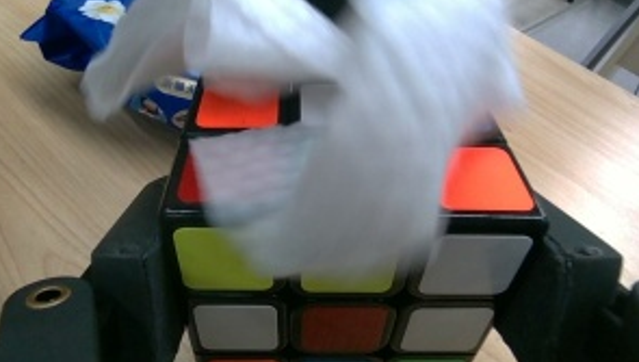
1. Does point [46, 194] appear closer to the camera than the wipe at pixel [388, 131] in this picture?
No.
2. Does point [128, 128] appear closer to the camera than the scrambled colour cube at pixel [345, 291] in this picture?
No.
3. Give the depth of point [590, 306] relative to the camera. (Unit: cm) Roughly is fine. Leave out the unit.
7
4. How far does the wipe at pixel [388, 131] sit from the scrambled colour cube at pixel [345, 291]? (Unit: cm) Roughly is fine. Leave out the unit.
3
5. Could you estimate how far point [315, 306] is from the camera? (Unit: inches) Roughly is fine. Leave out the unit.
3
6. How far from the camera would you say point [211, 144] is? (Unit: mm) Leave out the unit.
76
